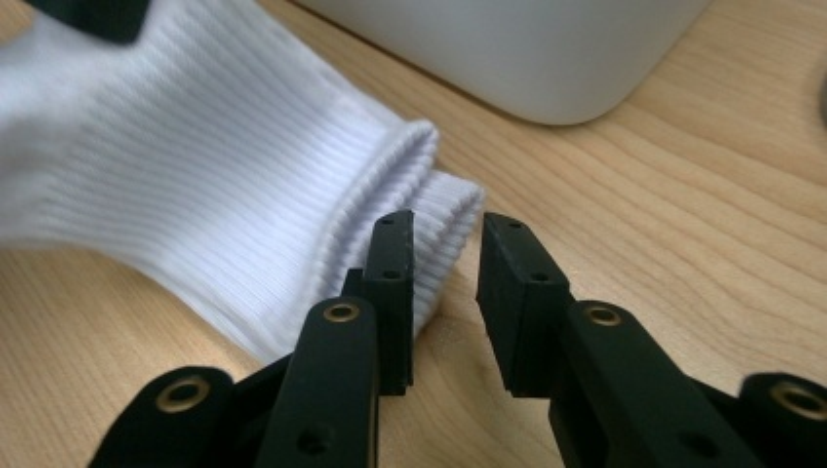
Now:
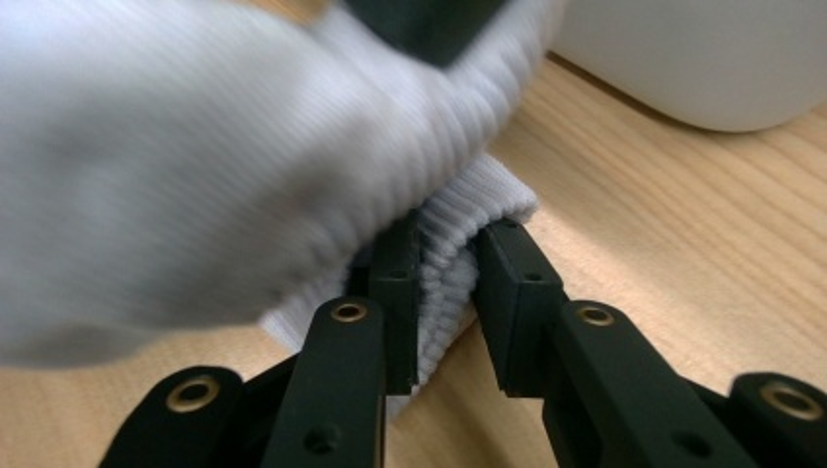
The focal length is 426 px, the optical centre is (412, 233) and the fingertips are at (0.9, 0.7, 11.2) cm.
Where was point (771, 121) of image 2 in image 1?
[597, 113]
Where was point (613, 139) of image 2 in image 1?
[474, 138]
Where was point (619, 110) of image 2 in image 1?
[479, 113]
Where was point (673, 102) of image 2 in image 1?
[519, 104]
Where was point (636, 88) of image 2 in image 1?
[487, 95]
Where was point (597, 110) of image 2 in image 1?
[461, 114]
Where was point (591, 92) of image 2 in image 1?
[455, 99]
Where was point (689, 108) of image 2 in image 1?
[532, 108]
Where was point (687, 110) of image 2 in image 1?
[530, 110]
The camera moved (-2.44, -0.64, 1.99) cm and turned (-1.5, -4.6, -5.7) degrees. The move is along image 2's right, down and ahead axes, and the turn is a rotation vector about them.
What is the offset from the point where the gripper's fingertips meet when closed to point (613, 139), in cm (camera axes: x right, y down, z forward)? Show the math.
Same point in image 1: (474, 138)
Lens distortion: small
Without the rotation = (474, 138) rotated by (1.5, 4.6, 5.7) degrees = (520, 133)
Parallax in x = 520 - 613 = -93 px
Pixels from centre = 520 - 412 = 108 px
Depth = (focal length * move right - pixels from centre * move ahead) / parallax = (426 * (-2.44) - 108 * 1.99) / (-93) = (-1039.44 - 214.92) / (-93) = -1254.36 / (-93) = 13.5 cm
Right of the camera = (x - centre x) * depth / focal length = (613 - 412) * 13.5 / 426 = 6.4 cm
Down from the camera = (y - centre y) * depth / focal length = (139 - 233) * 13.5 / 426 = -3.0 cm
Offset = (right, down, depth) - fingertips = (6.4, -3.0, 13.5) - (0.9, 0.7, 11.2) = (5.5, -3.7, 2.3) cm
If I closed now, would that point be between the fingertips? no
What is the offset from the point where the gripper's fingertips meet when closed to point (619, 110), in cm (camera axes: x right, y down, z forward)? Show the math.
Same point in image 1: (479, 113)
Lens distortion: small
Without the rotation = (479, 113) rotated by (1.5, 4.6, 5.7) degrees = (528, 108)
Parallax in x = 528 - 619 = -91 px
Pixels from centre = 528 - 412 = 116 px
Depth = (focal length * move right - pixels from centre * move ahead) / parallax = (426 * (-2.44) - 116 * 1.99) / (-91) = (-1039.44 - 230.84) / (-91) = -1270.28 / (-91) = 14.0 cm
Right of the camera = (x - centre x) * depth / focal length = (619 - 412) * 14.0 / 426 = 6.8 cm
Down from the camera = (y - centre y) * depth / focal length = (110 - 233) * 14.0 / 426 = -4.0 cm
Offset = (right, down, depth) - fingertips = (6.8, -4.0, 14.0) - (0.9, 0.7, 11.2) = (5.9, -4.7, 2.8) cm
If I closed now, would that point be between the fingertips? no
